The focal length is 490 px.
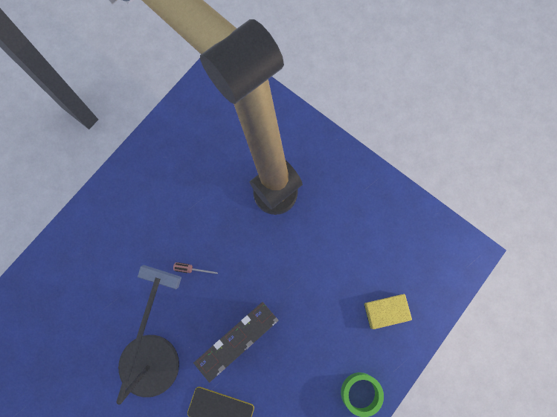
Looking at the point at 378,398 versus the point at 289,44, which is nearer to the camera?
the point at 378,398

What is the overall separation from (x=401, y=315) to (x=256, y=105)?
0.71 metres

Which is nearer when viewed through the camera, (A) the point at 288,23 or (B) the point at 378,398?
(B) the point at 378,398

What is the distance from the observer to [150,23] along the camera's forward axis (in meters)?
2.39

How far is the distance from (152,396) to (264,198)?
57.6cm

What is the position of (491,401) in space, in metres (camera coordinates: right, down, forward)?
(0.901, 0.816, 2.055)

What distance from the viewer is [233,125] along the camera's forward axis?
1405mm

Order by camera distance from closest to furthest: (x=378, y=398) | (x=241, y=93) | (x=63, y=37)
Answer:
(x=241, y=93) < (x=378, y=398) < (x=63, y=37)

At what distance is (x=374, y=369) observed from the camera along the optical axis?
4.171 ft

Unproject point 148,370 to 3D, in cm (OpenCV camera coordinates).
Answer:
(-33.2, 41.3, 124.4)

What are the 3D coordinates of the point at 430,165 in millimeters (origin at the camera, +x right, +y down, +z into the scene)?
(709, -201, 2269)

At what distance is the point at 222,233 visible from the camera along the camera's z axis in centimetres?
133.9

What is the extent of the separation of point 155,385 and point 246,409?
0.788ft

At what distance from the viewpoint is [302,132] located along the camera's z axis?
140.4 centimetres

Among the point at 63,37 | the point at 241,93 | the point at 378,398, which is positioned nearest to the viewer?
the point at 241,93

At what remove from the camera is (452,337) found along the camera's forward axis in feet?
6.92

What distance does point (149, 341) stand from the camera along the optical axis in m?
1.26

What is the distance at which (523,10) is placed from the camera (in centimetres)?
244.7

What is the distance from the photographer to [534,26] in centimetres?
243.0

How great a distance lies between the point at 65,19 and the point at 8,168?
780 millimetres

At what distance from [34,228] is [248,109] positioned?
1.69m

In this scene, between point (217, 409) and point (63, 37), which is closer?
point (217, 409)

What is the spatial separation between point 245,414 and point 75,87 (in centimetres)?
177.2
